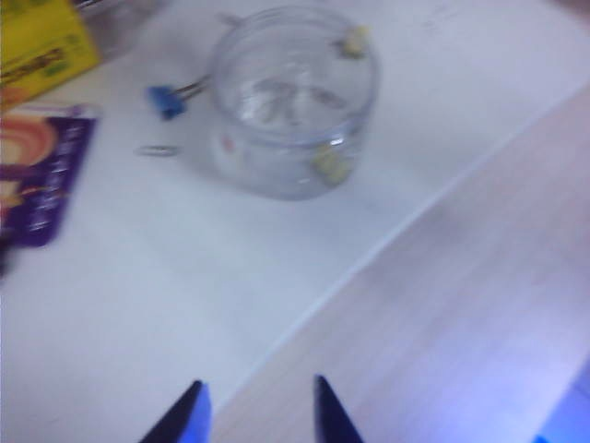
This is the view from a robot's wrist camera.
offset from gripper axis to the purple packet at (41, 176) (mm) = 164 to the left; 28 down
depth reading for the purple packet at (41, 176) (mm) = 277
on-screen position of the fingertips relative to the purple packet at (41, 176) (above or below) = below
